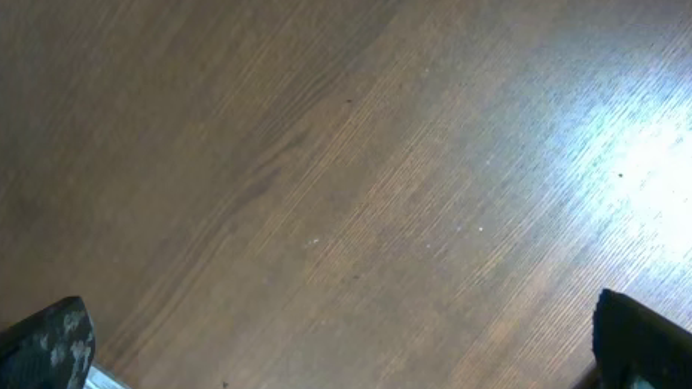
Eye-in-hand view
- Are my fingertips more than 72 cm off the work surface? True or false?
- False.
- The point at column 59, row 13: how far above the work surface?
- 0.0 cm.
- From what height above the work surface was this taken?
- 39.5 cm.
